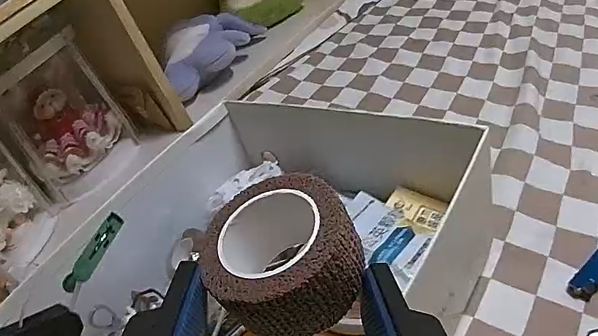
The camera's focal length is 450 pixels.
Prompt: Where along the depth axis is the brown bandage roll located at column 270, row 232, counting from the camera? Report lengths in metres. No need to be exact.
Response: 0.12 metres.

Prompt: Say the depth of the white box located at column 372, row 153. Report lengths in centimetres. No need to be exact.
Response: 36 centimetres.

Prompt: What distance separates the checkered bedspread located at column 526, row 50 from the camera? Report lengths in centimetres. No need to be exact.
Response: 53 centimetres.

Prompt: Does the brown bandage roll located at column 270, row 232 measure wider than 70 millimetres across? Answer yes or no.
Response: No.

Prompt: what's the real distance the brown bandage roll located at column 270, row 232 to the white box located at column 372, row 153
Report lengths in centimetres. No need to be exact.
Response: 25 centimetres.

